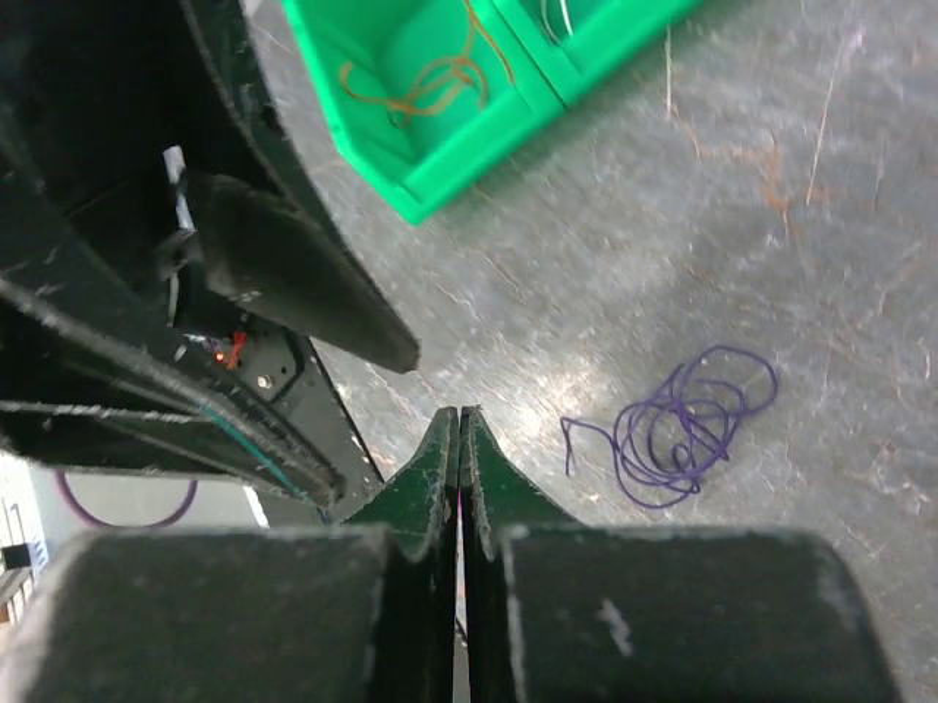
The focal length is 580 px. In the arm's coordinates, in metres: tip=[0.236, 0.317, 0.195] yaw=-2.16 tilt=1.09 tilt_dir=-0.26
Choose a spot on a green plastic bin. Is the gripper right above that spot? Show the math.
Green plastic bin: at (431, 32)
Spot straight below the gripper: (648, 418)
Gap right in the picture ≈ -0.139 m
Gap up in the picture ≈ 0.280 m
Picture right, in the arm's axes = (cos(yaw), sin(yaw)) = (cos(-2.16), sin(-2.16)) = (-0.556, -0.831)
Picture up, in the arm's axes = (-sin(yaw), cos(yaw)) = (0.831, -0.556)
Move = gap right × picture right + gap up × picture up = -0.139 × (-0.556, -0.831) + 0.280 × (0.831, -0.556) = (0.310, -0.040) m
Goal = tip + move = (0.236, 0.317) + (0.310, -0.040) = (0.546, 0.277) m
Length of the move = √(0.310² + (-0.040)²) = 0.313 m
Lined up (within 0.02 m)? 0.313 ≥ 0.02, so no
